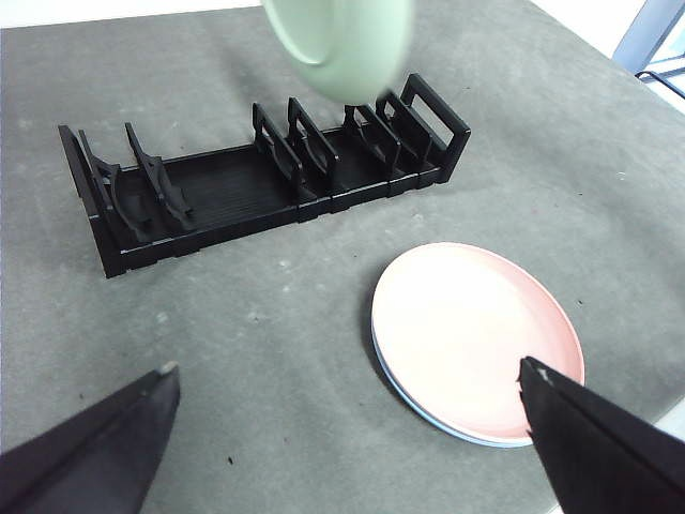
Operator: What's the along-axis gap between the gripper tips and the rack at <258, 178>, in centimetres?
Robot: approx. 43.3 centimetres
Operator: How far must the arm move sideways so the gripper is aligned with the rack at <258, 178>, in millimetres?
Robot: left: 104 millimetres
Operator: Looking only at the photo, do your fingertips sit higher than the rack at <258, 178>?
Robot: no
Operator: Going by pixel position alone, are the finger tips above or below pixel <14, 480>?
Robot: above
